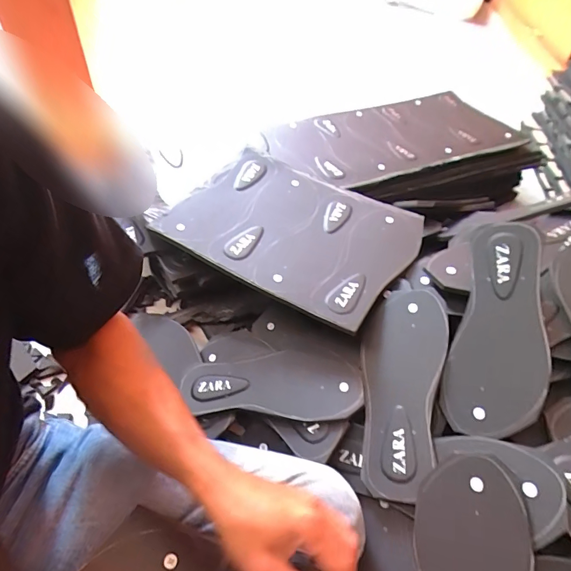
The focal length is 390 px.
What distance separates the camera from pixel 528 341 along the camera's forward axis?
16.71 inches

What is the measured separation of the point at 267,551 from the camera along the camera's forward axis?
11.19 inches

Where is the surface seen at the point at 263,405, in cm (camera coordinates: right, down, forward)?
(-2.8, 15.5, 50.7)

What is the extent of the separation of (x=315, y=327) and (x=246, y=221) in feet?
0.642

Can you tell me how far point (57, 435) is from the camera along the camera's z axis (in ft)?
1.415

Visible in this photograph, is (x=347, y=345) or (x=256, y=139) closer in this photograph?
(x=347, y=345)

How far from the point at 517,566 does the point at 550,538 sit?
0.040m

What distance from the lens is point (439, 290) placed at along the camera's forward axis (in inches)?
20.01

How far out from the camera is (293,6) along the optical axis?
0.841 feet

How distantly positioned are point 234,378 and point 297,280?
0.162 m

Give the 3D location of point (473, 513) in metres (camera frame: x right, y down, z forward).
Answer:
(0.181, 0.219, 0.377)

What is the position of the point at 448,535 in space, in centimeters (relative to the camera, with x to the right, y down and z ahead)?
(16.0, 24.5, 38.4)

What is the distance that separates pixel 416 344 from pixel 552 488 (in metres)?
0.191

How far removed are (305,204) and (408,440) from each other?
1.272ft

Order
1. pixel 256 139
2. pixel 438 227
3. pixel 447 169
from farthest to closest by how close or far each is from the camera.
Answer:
pixel 256 139
pixel 447 169
pixel 438 227

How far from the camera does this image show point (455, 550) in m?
0.378

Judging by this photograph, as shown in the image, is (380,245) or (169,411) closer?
(169,411)

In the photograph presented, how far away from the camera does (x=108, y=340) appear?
376mm

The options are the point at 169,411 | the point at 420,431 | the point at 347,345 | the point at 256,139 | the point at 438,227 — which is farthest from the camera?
the point at 256,139

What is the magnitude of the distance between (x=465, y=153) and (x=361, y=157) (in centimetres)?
20.9

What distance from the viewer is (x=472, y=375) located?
448 millimetres

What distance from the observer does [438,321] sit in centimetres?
48.7

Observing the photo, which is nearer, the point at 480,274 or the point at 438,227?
the point at 480,274
